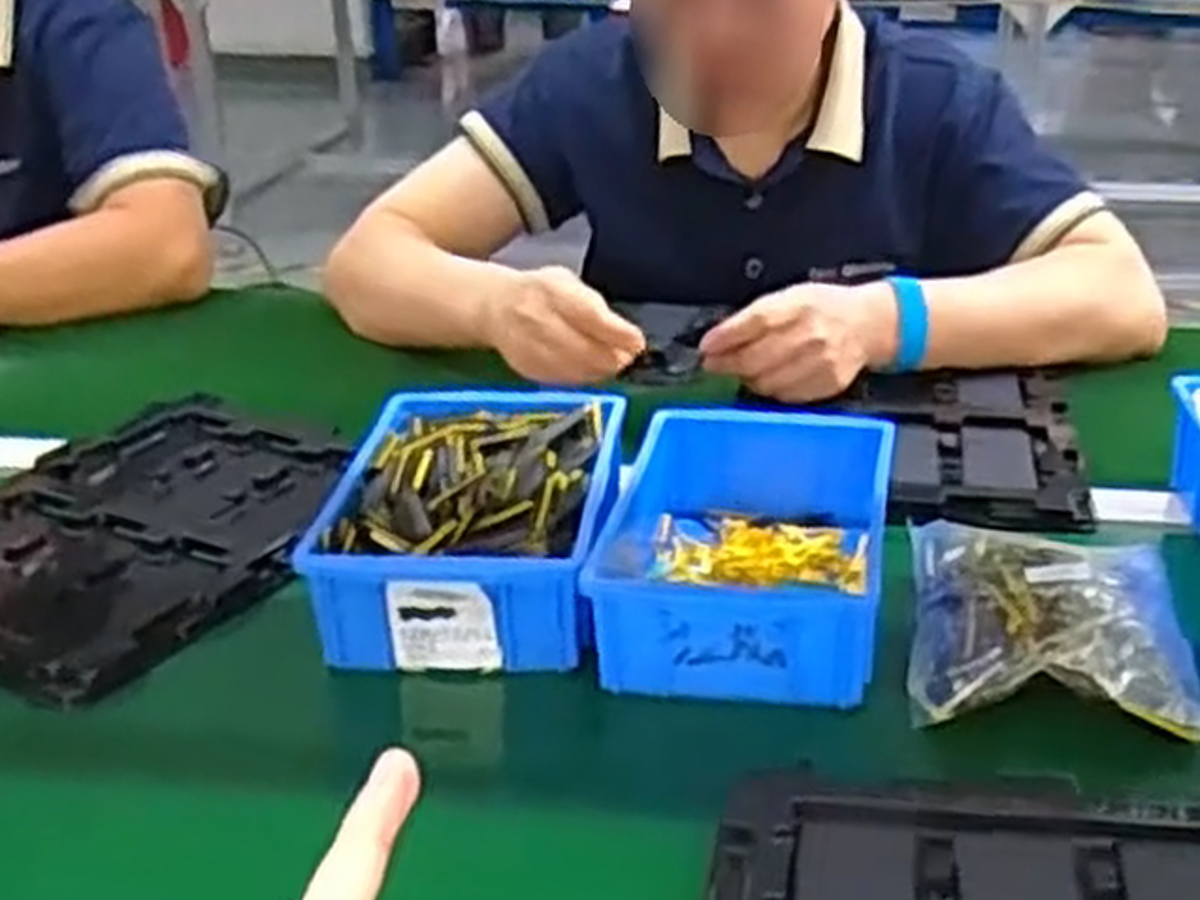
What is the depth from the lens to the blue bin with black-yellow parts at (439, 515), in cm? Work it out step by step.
Opposite edges: (302, 538), (598, 536)
Actual span across the view ≈ 16.0 cm
Span in the image = sqrt((598 - 302)^2 + (538 - 536)^2) = 296 px
Focal length ≈ 1450 px
Depth = focal length * actual span / span in the image = 1450 * 16.0 / 296 = 78.4 cm
